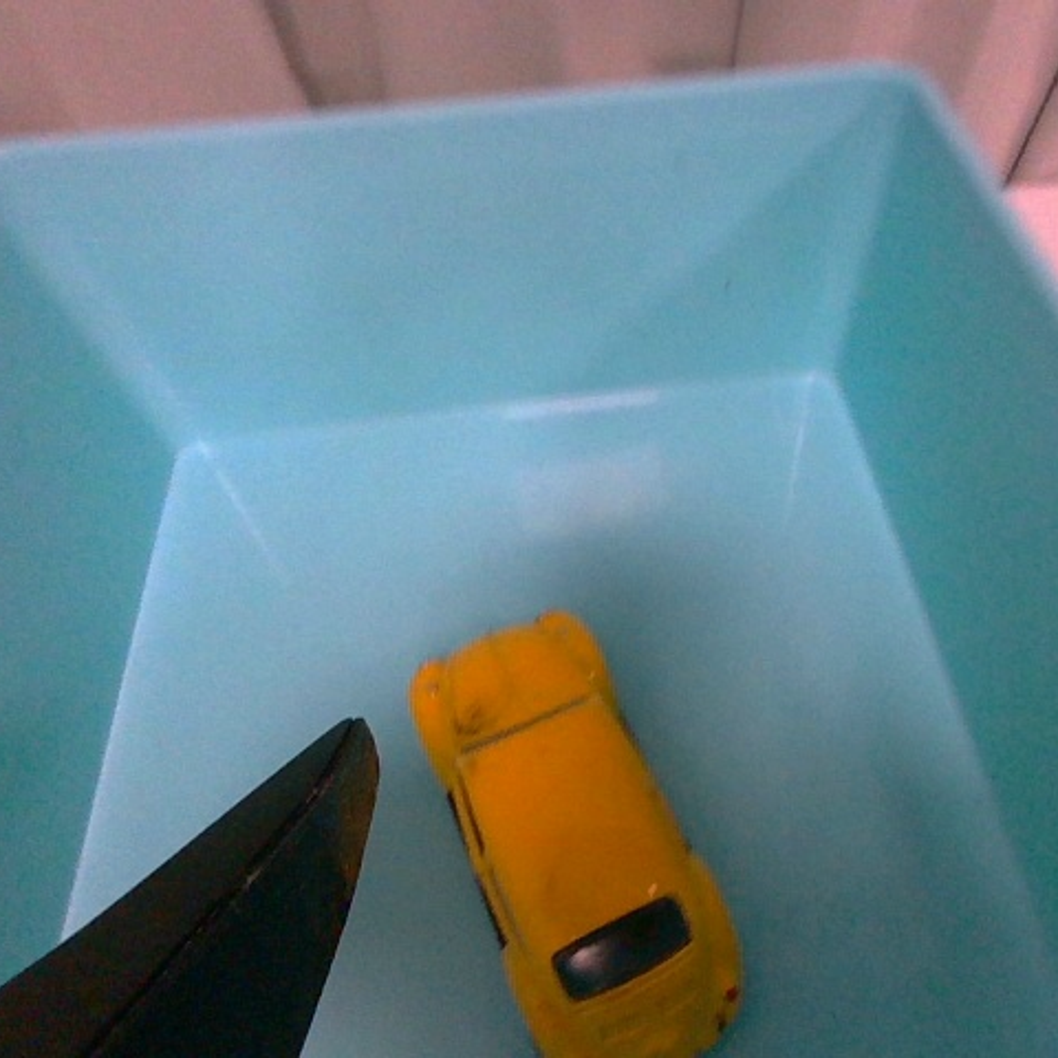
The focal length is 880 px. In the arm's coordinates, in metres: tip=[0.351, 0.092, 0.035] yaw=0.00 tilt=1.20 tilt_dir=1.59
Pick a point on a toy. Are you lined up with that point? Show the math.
Toy: at (576, 838)
Spot straight below the gripper: (695, 928)
Gap right in the image ~ -0.023 m
Gap up in the image ~ 0.016 m
Image right, in the arm's axes = (cos(yaw), sin(yaw)) = (cos(0.00), sin(0.00)) = (1.000, 0.000)
Image up, in the arm's axes = (-sin(yaw), cos(yaw)) = (0.000, 1.000)
Move = gap right * image right + gap up * image up = -0.023 * (1.000, 0.000) + 0.016 * (0.000, 1.000) = (-0.023, 0.016) m
Target = tip + move = (0.351, 0.092) + (-0.023, 0.016) = (0.328, 0.108) m
Length of the move = sqrt((-0.023)**2 + 0.016**2) = 0.028 m
Lined up (within 0.02 m)? 0.028 >= 0.02, so no
